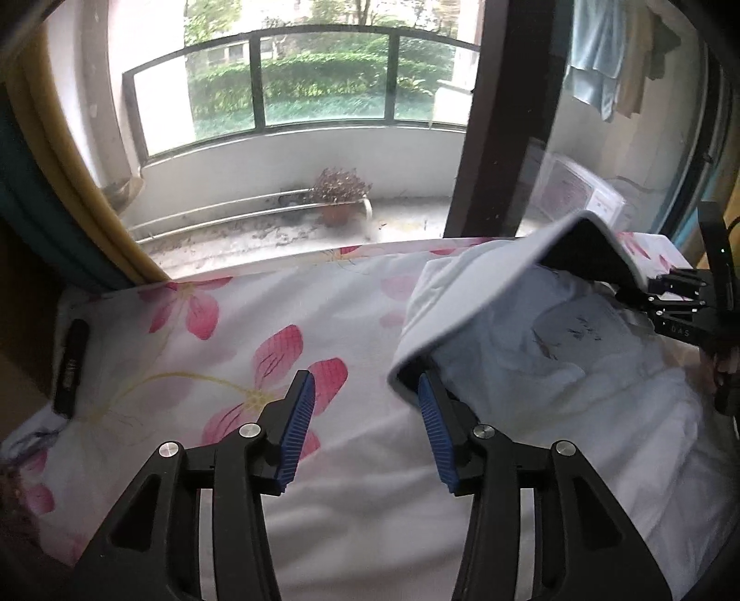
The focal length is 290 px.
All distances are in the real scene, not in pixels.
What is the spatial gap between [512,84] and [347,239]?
49.71 inches

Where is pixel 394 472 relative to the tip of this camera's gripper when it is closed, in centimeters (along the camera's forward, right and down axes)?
(0.4, 1.5, 5.7)

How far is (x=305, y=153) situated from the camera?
1352 millimetres

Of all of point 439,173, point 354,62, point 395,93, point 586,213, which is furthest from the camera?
point 439,173

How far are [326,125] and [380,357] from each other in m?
1.553

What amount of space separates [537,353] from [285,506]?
0.186 meters

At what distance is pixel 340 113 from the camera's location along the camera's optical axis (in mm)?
1348

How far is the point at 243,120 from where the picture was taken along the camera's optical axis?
1214 mm

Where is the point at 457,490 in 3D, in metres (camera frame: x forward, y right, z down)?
(0.065, 0.025, 0.053)

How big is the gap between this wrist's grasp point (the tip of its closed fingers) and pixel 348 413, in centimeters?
4.1

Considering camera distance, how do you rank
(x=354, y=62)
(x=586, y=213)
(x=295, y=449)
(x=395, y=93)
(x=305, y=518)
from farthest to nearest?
(x=395, y=93) → (x=354, y=62) → (x=586, y=213) → (x=305, y=518) → (x=295, y=449)

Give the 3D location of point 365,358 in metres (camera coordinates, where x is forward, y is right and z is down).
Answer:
(0.183, -0.001, 0.036)

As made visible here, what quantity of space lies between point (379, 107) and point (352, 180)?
51.5cm

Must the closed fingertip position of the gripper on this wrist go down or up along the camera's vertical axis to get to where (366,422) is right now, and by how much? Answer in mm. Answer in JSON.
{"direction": "down", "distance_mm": 34}

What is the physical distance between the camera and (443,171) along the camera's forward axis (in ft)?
5.395

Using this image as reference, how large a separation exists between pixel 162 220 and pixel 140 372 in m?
1.626

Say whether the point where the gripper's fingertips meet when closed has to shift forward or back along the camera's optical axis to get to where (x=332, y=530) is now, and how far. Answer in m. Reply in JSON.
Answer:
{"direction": "back", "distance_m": 0.020}

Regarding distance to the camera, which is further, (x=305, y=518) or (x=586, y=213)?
(x=586, y=213)

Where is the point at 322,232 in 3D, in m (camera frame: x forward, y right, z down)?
(1.445, -0.234, -0.363)

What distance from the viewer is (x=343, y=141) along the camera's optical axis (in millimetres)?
1365

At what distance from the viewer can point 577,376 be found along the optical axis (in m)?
0.159

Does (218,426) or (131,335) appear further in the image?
(131,335)

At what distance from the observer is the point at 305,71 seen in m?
1.110

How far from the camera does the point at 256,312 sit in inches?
7.82

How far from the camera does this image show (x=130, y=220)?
1.212m

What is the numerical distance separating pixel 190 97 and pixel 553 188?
2.442 metres
